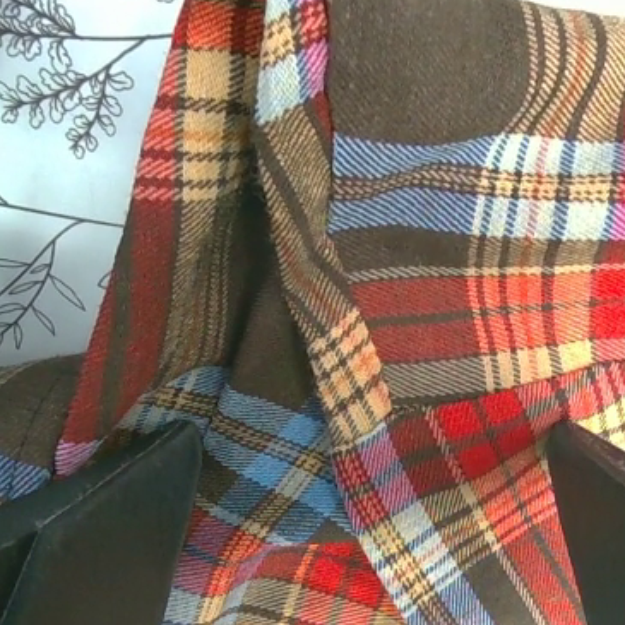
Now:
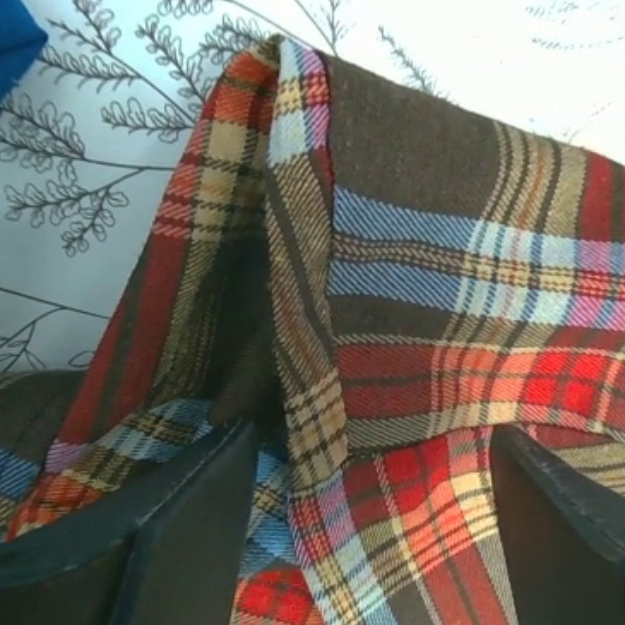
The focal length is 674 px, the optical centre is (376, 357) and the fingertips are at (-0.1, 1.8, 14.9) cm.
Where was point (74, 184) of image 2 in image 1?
[69, 69]
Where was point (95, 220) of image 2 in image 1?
[99, 110]
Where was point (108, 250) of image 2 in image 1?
[120, 146]
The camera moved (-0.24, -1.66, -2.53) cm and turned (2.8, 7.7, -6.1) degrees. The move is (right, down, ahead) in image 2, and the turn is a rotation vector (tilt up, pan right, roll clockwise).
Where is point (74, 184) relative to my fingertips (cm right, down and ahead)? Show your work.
Match in image 1: (69, 69)
Lens distortion: small
With the camera's turn undone = (69, 69) rotated by (-2.8, -7.7, 6.1) degrees = (-6, 51)
Disparity in y = 51 - 184 = -133 px
Pixels from centre = 51 - 357 = -306 px
Depth = (focal length * move down - pixels from centre * move ahead) / disparity = (674 * (-1.66) - (-306) * (-2.53)) / (-133) = (-1118.84 - 774.18) / (-133) = -1893.02 / (-133) = 14.2 cm
Right of the camera = (x - centre x) * depth / focal length = (74 - 376) * 14.2 / 674 = -6.4 cm
Down from the camera = (y - centre y) * depth / focal length = (184 - 357) * 14.2 / 674 = -3.6 cm
Offset = (right, down, depth) - fingertips = (-6.4, -3.6, 14.2) - (-0.1, 1.8, 14.9) = (-6.3, -5.4, -0.7) cm
If I closed now, would that point be between the fingertips? no
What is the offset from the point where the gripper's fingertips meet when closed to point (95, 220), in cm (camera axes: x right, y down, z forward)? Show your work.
Match in image 1: (99, 110)
Lens distortion: small
With the camera's turn undone = (99, 110) rotated by (-2.8, -7.7, 6.1) degrees = (21, 98)
Disparity in y = 98 - 220 = -122 px
Pixels from centre = 98 - 357 = -259 px
Depth = (focal length * move down - pixels from centre * move ahead) / disparity = (674 * (-1.66) - (-259) * (-2.53)) / (-122) = (-1118.84 - 655.27) / (-122) = -1774.11 / (-122) = 14.5 cm
Right of the camera = (x - centre x) * depth / focal length = (95 - 376) * 14.5 / 674 = -6.0 cm
Down from the camera = (y - centre y) * depth / focal length = (220 - 357) * 14.5 / 674 = -2.9 cm
Offset = (right, down, depth) - fingertips = (-6.0, -2.9, 14.5) - (-0.1, 1.8, 14.9) = (-5.9, -4.7, -0.4) cm
If I closed now, would that point be between the fingertips? no
